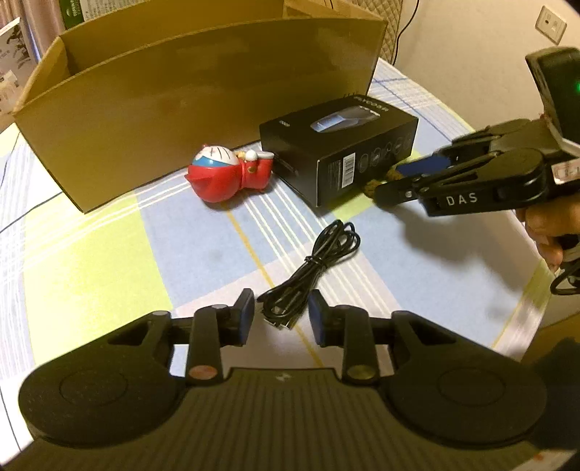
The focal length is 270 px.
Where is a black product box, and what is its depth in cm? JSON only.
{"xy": [329, 148], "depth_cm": 18.2}
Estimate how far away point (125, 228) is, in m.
0.203
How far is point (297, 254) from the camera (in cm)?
20.3
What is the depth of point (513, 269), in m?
0.206
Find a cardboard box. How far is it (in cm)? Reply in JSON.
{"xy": [127, 94], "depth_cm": 14.6}
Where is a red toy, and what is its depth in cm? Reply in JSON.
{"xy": [218, 172], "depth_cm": 18.8}
